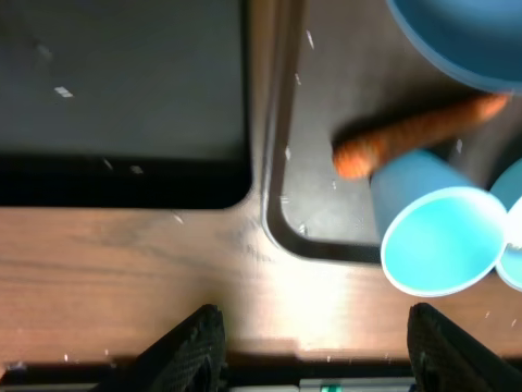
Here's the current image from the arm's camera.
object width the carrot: 23 mm
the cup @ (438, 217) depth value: 255 mm
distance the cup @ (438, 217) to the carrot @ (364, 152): 72 mm
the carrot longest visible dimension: 120 mm
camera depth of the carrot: 242 mm
